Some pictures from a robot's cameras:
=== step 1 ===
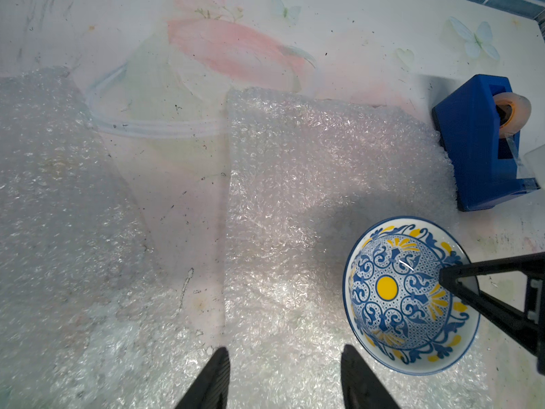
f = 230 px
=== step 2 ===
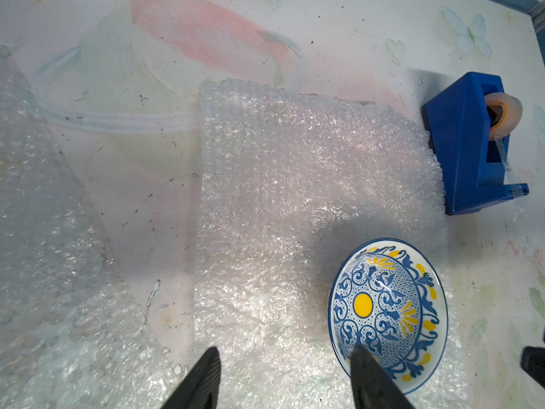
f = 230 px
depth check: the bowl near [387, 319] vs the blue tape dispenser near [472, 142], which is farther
the blue tape dispenser
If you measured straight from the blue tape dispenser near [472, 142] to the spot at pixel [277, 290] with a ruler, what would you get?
27.9cm
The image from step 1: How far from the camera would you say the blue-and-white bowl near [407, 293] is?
21.8cm
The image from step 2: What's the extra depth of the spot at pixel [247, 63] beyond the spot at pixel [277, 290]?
4.6cm
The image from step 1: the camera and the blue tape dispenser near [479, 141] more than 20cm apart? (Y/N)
Y
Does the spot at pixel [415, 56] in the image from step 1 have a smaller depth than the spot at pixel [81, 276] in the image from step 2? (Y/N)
N
